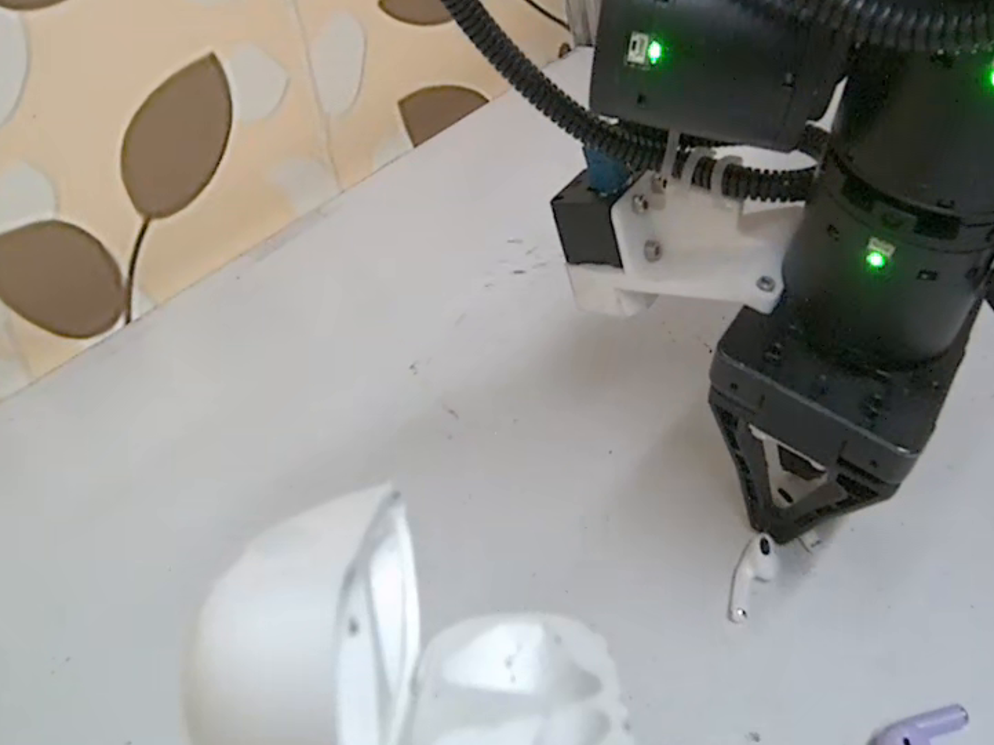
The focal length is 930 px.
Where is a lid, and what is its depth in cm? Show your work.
Location: (303, 638)
Endpoints: (189, 645), (411, 687)
Apparent size = √((411 − 189)² + (687 − 645)²) = 226 px
Physical size ≈ 1.9 cm
Depth = focal length × physical size ÷ apparent size = 930 × 1.9 ÷ 226 = 7.8 cm
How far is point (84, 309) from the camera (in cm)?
62.0
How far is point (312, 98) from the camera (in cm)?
71.4
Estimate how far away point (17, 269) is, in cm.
58.6
